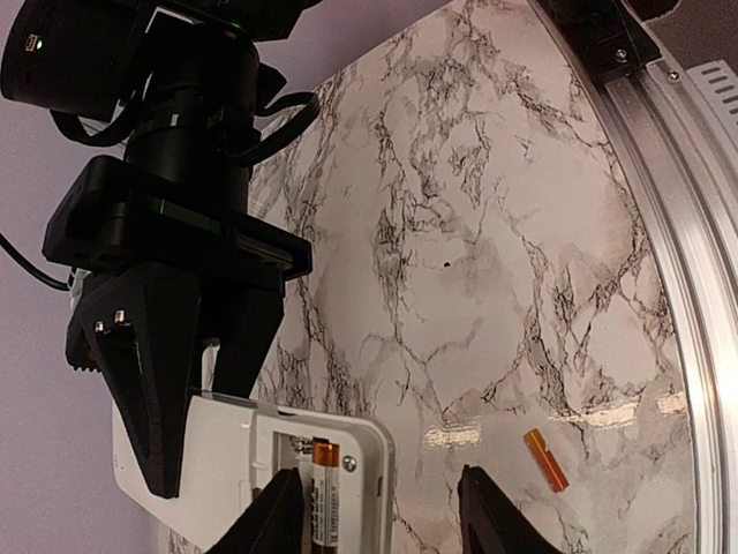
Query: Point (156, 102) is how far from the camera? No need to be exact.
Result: 13 centimetres
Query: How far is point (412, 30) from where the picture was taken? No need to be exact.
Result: 45 centimetres
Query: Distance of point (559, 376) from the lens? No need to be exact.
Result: 22 centimetres
